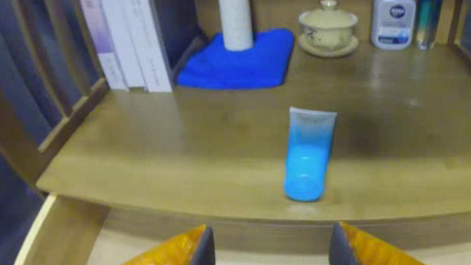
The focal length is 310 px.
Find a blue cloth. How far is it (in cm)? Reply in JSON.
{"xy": [220, 69], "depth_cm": 39.2}
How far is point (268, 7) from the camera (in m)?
0.464
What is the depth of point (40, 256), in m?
0.206
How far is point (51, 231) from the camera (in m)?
0.234
